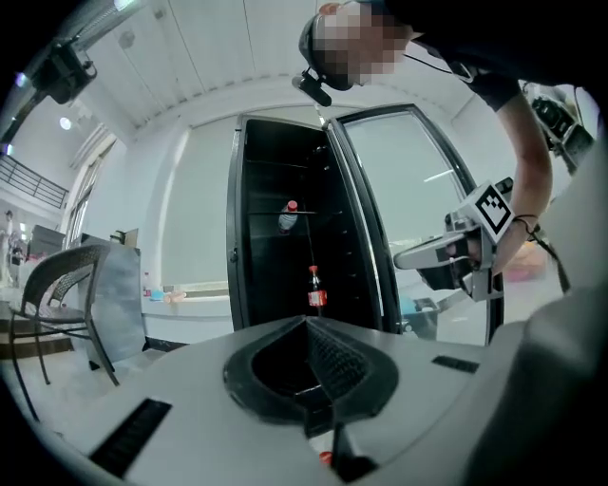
From the camera, how far is the point at [308, 125]? Reply in plain English.
=> It's about 49.8cm away.
Which one is less deep in the scene, the point at [237, 297] or the point at [364, 170]? Reply in plain English.
=> The nearer one is the point at [237, 297].
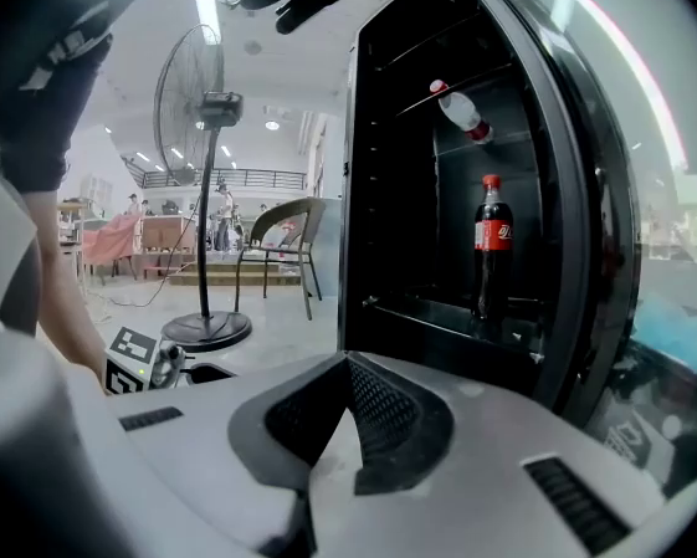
From the camera, how far is the point at [200, 359]? Reply in plain English.
=> It's about 53.4cm away.
Which one is less deep in the scene, the point at [317, 155] or the cola bottle seen at [492, 244]? Reply in plain English.
=> The nearer one is the cola bottle seen at [492, 244].
